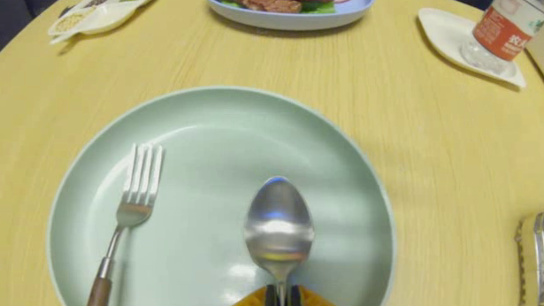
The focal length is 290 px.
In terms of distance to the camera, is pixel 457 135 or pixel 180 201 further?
pixel 457 135

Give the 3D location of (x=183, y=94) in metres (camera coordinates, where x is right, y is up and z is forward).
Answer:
(-0.060, 0.046, 0.183)

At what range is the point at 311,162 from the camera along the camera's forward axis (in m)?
0.179

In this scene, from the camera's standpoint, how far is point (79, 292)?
0.118 metres

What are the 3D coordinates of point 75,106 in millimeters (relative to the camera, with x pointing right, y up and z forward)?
(-182, 52, 214)

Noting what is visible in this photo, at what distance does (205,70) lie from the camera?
9.30 inches

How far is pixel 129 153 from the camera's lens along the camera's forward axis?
177 millimetres

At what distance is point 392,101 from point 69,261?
10.78 inches

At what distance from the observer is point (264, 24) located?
0.251 meters

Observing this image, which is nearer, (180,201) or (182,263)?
(182,263)

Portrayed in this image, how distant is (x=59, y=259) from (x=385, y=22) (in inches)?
15.98

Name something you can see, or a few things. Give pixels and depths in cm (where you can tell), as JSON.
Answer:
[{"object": "spoon", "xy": [279, 227]}, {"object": "fork", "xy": [138, 198], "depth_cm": 16.3}, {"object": "plate", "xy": [174, 136], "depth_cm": 18.8}, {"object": "table", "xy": [422, 110], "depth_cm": 21.6}]

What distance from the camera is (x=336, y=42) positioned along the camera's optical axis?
0.265 metres

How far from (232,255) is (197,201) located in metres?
0.043

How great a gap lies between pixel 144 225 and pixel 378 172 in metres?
0.156

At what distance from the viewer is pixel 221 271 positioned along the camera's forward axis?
143mm

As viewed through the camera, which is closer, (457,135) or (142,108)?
(142,108)

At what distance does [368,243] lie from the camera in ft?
0.485
